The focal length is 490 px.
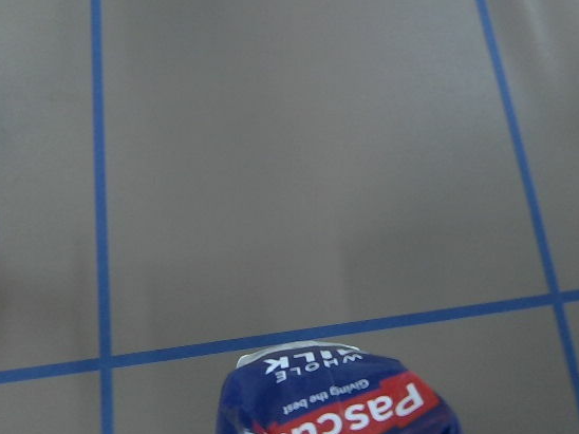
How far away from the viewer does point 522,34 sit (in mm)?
512

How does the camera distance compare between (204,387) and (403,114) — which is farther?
(403,114)

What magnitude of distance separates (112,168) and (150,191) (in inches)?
1.66

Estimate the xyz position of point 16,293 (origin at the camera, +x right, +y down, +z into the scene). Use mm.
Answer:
(-234, 65, 424)

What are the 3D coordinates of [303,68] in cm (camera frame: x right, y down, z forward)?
(1.4, -14.9, 48.9)

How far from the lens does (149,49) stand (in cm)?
48.6

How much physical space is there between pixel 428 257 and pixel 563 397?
6.52 inches

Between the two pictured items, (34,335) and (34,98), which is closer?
(34,335)

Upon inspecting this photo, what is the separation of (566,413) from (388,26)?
1.314 ft

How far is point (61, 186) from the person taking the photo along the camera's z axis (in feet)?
1.470

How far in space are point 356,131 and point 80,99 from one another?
10.45 inches

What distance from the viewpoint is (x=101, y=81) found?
0.475 metres

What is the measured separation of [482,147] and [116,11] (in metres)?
0.389

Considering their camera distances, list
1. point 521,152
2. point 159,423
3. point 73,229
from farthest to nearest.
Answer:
1. point 521,152
2. point 73,229
3. point 159,423

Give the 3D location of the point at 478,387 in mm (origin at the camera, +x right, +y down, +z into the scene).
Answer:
(163, 147, 424)

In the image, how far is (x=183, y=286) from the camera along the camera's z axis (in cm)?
43.2

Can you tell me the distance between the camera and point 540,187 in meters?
0.471

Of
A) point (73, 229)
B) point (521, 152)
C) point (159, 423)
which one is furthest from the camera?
point (521, 152)

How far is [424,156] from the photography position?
0.473 meters

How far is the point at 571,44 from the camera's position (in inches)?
20.15

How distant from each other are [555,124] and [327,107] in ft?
0.754

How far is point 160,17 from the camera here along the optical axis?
495 millimetres

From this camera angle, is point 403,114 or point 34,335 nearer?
point 34,335
